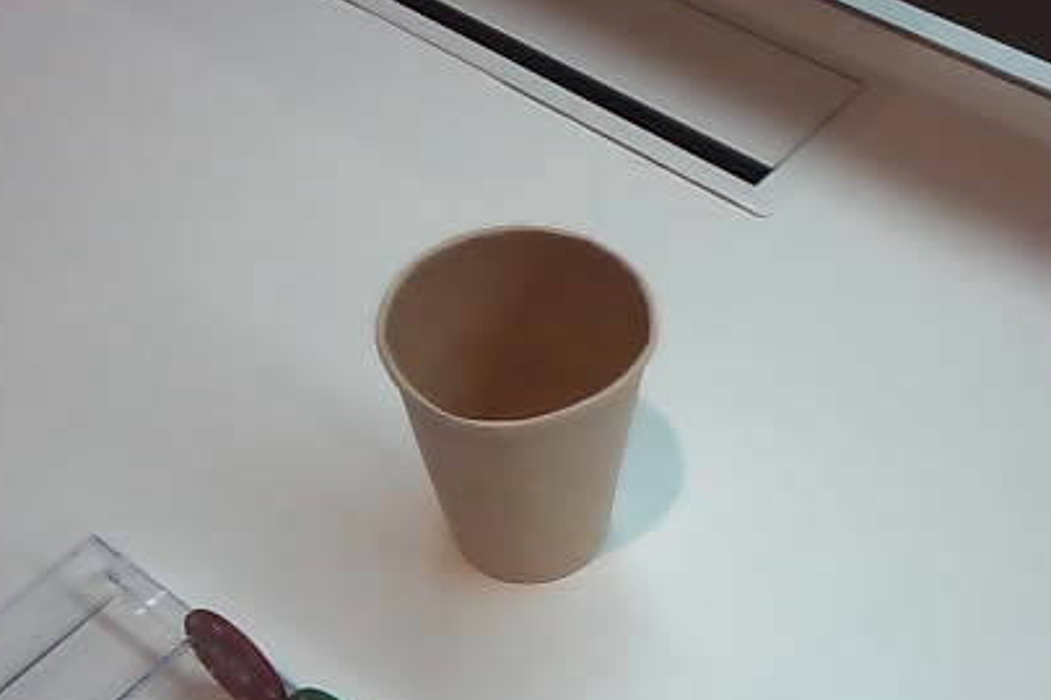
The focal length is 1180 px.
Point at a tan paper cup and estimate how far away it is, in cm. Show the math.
Location: (515, 333)
Edge pixels: (461, 547), (541, 228)
Size in pixels = sqrt((541 - 461)^2 + (547 - 228)^2) = 329 px
Physical size: about 10.1 cm
Depth = focal length * physical size / size in pixels = 1180 * 10.1 / 329 = 36.2 cm
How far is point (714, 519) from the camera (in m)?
0.392
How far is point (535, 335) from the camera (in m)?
0.365
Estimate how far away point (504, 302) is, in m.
0.354
